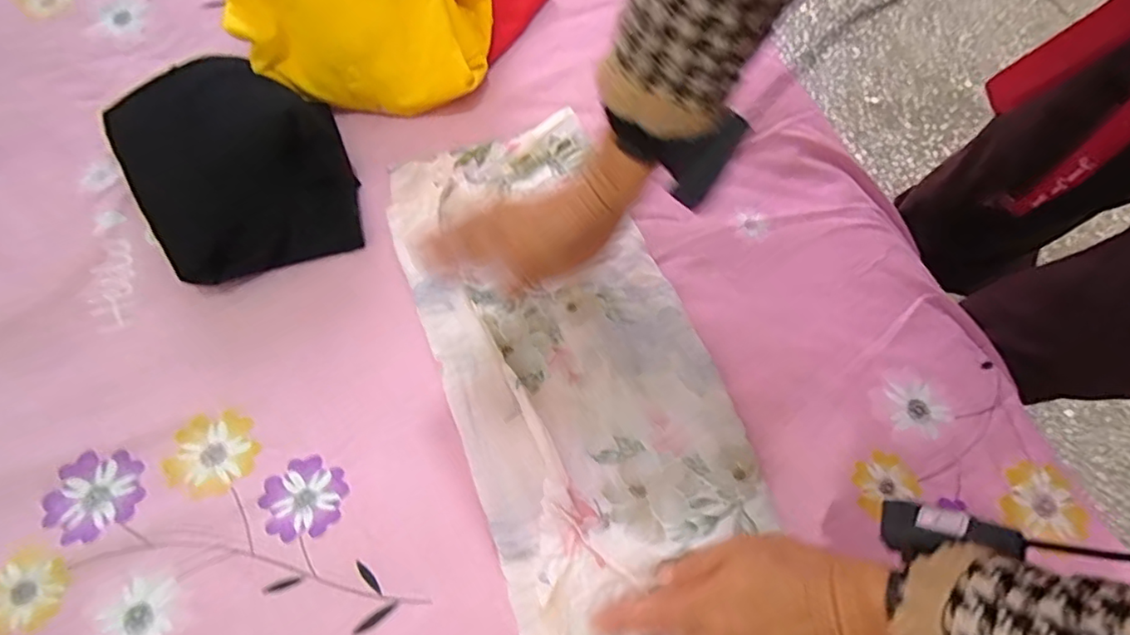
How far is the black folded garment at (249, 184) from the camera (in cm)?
52.6
